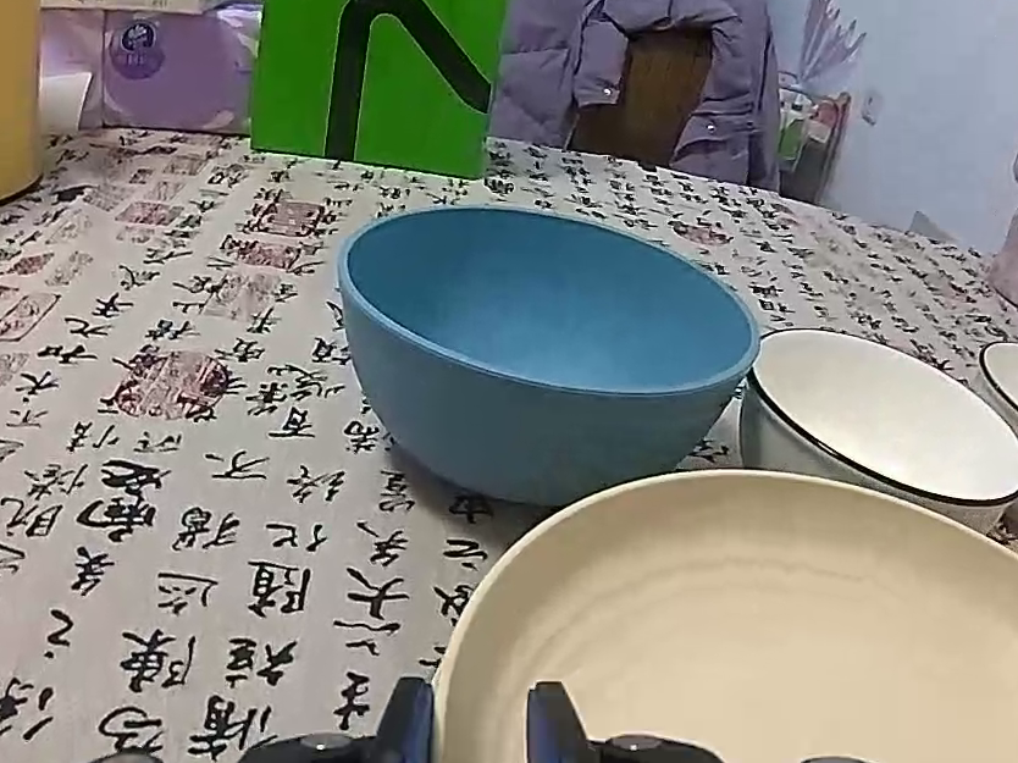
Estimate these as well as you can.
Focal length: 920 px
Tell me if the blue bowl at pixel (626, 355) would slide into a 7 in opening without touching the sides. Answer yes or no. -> yes
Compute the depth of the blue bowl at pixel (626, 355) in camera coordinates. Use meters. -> 0.363 m
